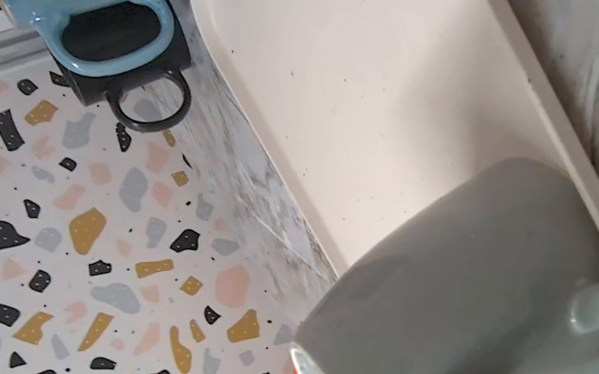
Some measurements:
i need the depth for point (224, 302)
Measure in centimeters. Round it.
84 centimeters

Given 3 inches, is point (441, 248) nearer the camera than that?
no

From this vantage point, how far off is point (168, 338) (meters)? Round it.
0.82 meters

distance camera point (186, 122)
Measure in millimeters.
701 millimeters

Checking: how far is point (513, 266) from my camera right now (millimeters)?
145 millimeters

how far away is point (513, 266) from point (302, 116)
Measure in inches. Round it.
9 inches

